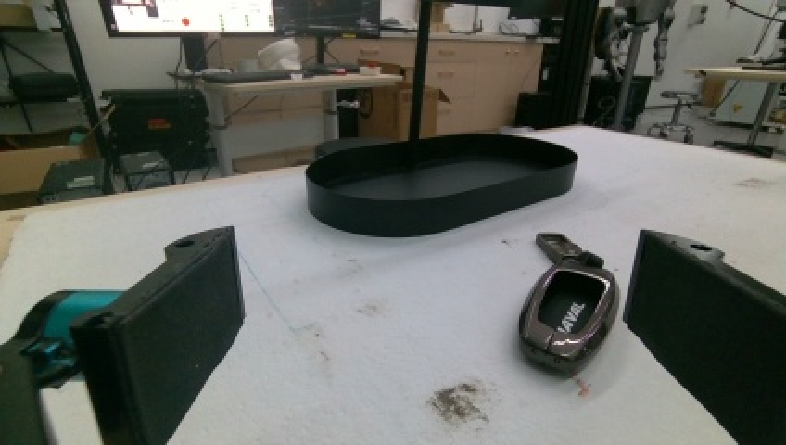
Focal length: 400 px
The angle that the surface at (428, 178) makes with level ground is 1°.
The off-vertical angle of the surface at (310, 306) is 90°.
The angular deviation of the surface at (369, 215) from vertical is 2°.
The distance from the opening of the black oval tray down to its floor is 2.9 cm.
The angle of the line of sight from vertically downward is 66°.
